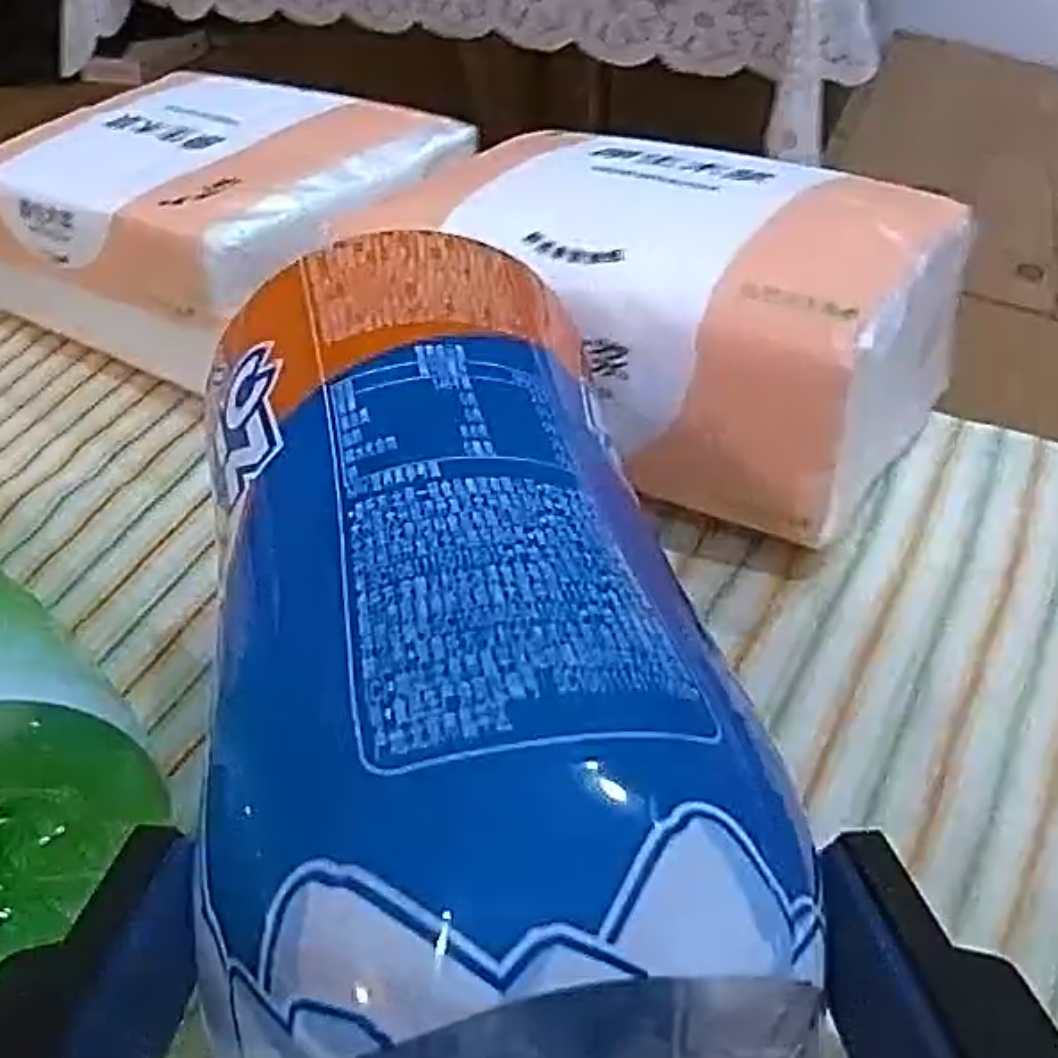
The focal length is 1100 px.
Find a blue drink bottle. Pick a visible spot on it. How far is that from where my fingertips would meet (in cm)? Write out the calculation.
Where the fingertips would meet: pixel (513, 859), depth ≈ 12.9 cm
Blue drink bottle: pixel (479, 675), depth ≈ 10.1 cm
Ahead = object depth − fingertip depth = 10.1 − 12.9 = -2.8 cm
Right of the fingertips ≈ -0.3 cm
Down from the fingertips ≈ -2.6 cm
Total distance = √(ahead² + right² + down²) = √((-2.8)² + (-0.3)² + (-2.6)²) = 3.8 cm
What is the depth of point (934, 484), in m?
0.209
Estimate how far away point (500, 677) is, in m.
0.101
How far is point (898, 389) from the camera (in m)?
0.188
